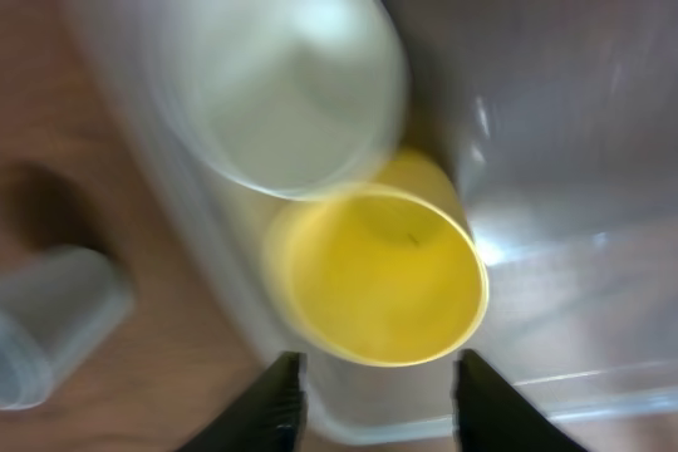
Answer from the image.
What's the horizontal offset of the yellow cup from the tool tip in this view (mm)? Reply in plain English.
4 mm right or so.
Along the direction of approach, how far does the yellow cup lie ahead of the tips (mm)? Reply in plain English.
Around 95 mm forward.
